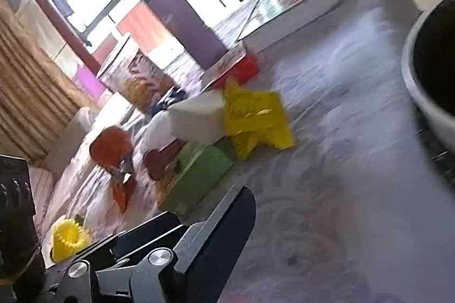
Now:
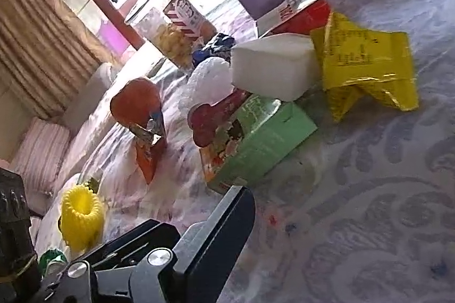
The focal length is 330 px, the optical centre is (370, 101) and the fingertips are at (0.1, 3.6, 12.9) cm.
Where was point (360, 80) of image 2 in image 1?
[249, 129]
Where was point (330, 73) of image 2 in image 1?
[229, 125]
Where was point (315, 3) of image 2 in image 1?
[243, 60]
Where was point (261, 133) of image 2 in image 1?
[192, 169]
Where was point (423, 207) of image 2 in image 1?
[289, 217]
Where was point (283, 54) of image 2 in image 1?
[199, 112]
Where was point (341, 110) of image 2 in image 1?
[244, 150]
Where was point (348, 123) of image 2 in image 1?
[251, 159]
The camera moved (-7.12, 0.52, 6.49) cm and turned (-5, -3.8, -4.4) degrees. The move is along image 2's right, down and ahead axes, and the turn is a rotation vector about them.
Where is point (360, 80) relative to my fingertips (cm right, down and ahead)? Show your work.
Match in image 1: (249, 129)
Lens distortion: too large to triangulate
Depth ~ 17.7 cm
Right of the camera = (x - centre x) * depth / focal length = (360 - 370) * 17.7 / 330 = -0.5 cm
Down from the camera = (y - centre y) * depth / focal length = (80 - 101) * 17.7 / 330 = -1.1 cm
From the fingertips = (right, down, depth) - fingertips = (-0.5, -1.1, 17.7) - (0.1, 3.6, 12.9) = (-0.6, -4.7, 4.8) cm
Between the fingers? no
